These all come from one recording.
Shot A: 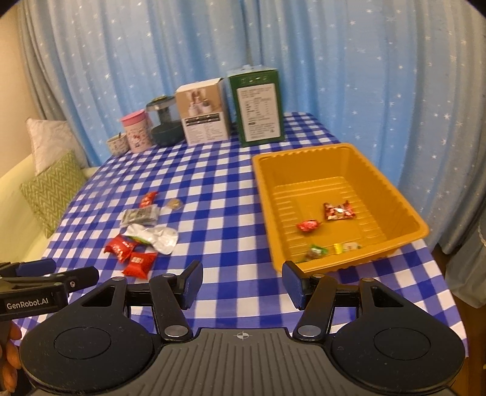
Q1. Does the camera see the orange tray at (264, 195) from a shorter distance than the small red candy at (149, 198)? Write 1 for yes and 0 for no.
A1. 1

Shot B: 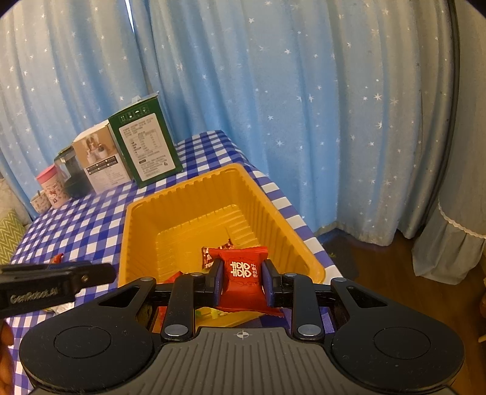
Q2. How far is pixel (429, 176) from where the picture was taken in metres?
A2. 0.797

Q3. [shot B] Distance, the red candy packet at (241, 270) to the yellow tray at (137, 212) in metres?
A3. 0.294

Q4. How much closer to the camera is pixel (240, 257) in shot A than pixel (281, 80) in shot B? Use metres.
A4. 0.356

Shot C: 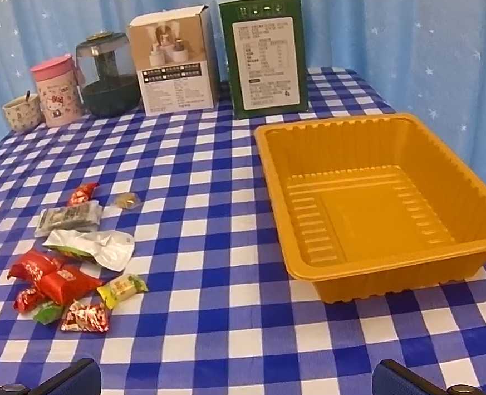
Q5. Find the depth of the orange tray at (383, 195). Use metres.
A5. 0.479

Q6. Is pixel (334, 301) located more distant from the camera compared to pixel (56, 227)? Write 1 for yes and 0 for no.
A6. 0

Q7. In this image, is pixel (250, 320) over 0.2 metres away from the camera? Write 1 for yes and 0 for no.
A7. 1

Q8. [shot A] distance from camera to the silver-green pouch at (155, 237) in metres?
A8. 0.374

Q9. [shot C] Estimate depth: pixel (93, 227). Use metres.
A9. 0.486

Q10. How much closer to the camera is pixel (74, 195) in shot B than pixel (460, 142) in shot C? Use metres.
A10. 0.372

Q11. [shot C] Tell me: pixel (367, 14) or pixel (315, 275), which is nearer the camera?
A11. pixel (315, 275)

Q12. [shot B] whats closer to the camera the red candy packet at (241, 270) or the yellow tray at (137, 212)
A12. red candy packet

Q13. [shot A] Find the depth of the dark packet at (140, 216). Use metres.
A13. 0.424

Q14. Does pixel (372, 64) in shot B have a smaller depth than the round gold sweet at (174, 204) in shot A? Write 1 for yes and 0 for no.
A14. 0

